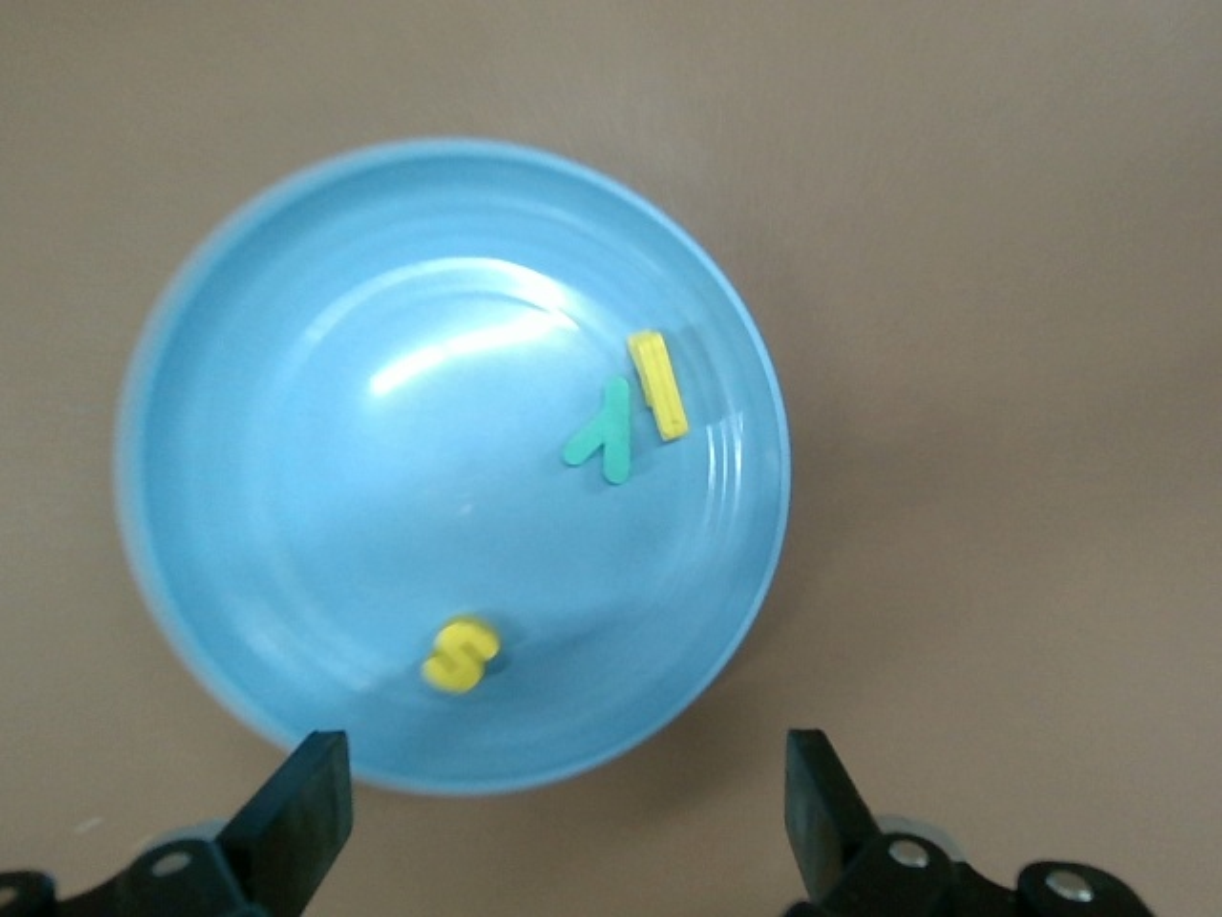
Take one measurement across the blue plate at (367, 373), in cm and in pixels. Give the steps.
Real span ~ 20.0 cm
Edges: (143, 334), (762, 593)
Span in pixels = sqrt((762 - 143)**2 + (593 - 334)**2) = 671 px
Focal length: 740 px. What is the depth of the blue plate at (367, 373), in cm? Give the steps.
Distance = focal length * real span / span in pixels = 740 * 20.0 / 671 = 22.1 cm
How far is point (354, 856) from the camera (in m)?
0.255
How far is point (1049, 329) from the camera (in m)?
0.257
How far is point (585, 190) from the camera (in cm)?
21.8
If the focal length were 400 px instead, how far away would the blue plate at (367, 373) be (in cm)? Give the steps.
Distance = focal length * real span / span in pixels = 400 * 20.0 / 671 = 11.9 cm
